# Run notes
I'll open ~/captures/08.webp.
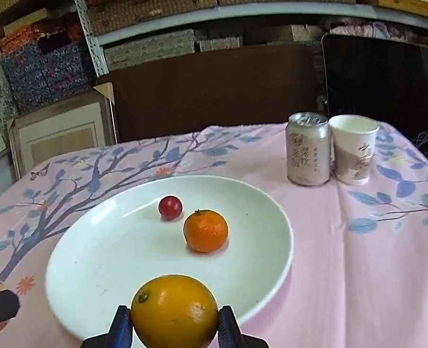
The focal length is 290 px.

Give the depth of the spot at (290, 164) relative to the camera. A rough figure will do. roughly 16in
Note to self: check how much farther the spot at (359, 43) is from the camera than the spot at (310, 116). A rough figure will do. roughly 19in
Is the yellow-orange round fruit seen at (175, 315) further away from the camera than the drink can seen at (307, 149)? no
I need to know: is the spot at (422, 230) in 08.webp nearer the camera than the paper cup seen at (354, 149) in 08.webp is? yes
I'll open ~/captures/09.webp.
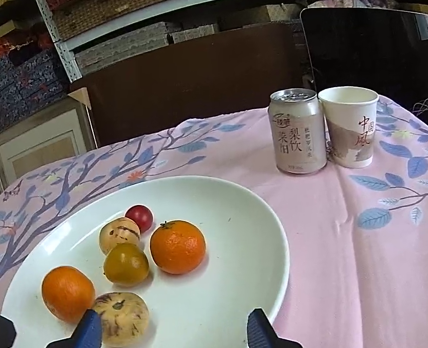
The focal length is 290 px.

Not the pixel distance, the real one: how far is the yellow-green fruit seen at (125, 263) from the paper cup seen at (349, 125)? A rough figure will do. roughly 11in
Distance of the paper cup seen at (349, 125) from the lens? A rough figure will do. roughly 12in
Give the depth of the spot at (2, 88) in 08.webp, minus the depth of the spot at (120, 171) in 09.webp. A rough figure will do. 32in
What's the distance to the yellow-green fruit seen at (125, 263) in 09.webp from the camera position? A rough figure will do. roughly 8in
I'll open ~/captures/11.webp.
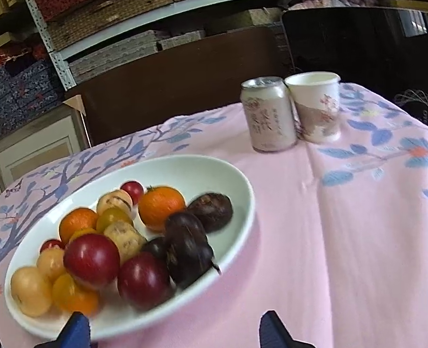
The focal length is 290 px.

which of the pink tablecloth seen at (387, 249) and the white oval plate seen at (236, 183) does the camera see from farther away the white oval plate
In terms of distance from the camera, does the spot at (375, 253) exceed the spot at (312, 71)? no
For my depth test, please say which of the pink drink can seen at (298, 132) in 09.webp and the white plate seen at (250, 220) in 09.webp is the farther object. the pink drink can
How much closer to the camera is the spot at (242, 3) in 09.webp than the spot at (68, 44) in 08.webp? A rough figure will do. 6in
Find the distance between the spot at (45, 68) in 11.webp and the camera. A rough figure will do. roughly 46in
